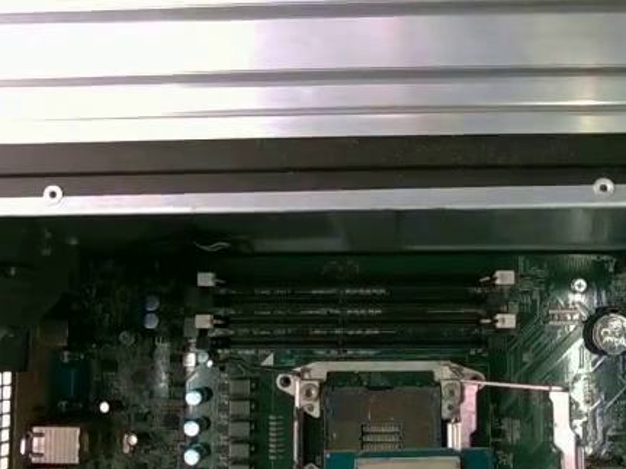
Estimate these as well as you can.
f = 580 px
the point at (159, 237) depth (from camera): 264 mm
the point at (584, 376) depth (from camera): 265 mm
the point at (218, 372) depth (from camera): 289 mm
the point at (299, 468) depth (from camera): 272 mm
